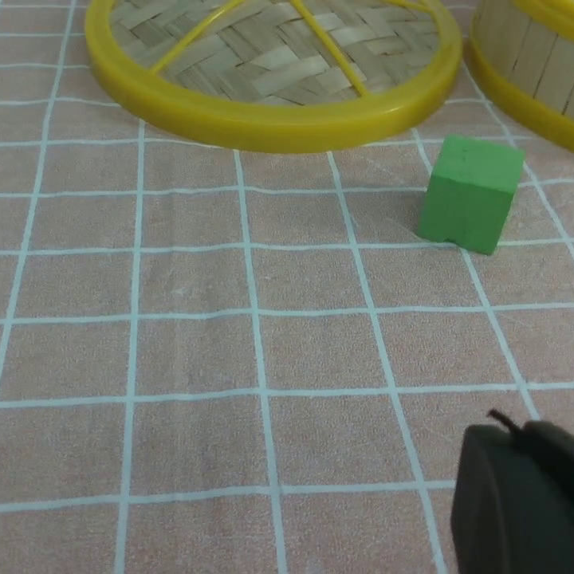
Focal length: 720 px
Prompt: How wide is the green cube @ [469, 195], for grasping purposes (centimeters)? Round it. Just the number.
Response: 3

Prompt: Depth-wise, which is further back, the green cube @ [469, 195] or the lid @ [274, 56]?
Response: lid

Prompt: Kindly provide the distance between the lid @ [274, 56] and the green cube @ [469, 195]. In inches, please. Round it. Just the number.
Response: 5

